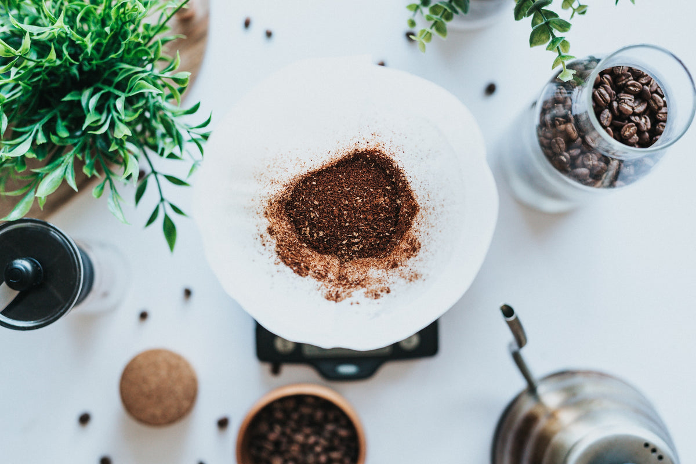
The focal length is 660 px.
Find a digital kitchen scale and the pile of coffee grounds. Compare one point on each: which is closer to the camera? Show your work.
Digital kitchen scale: pixel (342, 355), depth ~ 43.9 cm
Pile of coffee grounds: pixel (347, 225), depth ~ 35.5 cm
Depths: 35.5 < 43.9
Closer: pile of coffee grounds
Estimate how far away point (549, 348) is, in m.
0.453
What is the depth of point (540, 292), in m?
0.449
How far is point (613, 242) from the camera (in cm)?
44.9
